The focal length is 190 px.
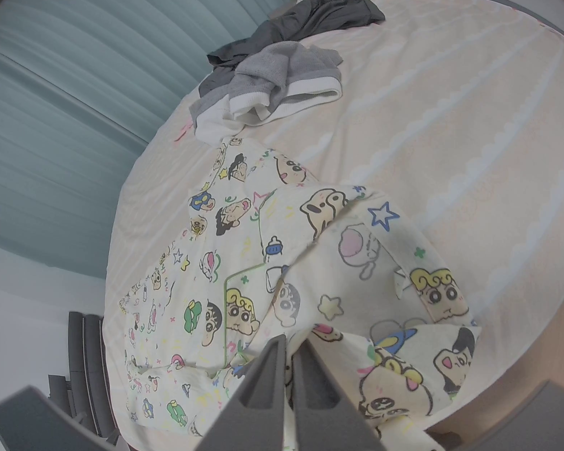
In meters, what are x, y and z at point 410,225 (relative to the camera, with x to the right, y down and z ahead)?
(0.101, -0.002, 0.130)

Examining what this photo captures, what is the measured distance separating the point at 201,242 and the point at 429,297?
0.280 m

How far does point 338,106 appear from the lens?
0.760ft

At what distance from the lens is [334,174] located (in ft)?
0.640

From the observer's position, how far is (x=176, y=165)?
0.478 metres

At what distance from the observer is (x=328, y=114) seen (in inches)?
9.22

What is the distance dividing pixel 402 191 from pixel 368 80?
0.193 metres

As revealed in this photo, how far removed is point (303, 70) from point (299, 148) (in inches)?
5.95

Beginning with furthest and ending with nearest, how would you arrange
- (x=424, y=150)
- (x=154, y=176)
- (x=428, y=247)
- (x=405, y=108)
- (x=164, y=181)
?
(x=154, y=176)
(x=164, y=181)
(x=405, y=108)
(x=424, y=150)
(x=428, y=247)

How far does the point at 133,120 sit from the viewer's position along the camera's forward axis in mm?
1005

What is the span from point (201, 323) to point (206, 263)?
0.081 metres

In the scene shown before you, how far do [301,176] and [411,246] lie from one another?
0.404 ft

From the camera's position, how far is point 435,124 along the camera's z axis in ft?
0.492

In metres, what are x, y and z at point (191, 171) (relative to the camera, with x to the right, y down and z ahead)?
(-0.206, -0.127, 0.397)

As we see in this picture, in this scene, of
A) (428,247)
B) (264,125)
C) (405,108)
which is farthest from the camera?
(264,125)

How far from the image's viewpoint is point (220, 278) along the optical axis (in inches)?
8.10

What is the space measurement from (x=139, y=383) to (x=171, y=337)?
174 mm

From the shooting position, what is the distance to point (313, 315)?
140 mm

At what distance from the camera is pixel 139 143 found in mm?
1129

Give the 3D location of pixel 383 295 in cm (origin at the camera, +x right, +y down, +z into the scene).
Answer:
(7.5, 5.0, 12.0)

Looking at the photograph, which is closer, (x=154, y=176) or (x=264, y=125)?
(x=264, y=125)

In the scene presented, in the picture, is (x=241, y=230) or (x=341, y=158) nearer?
(x=341, y=158)
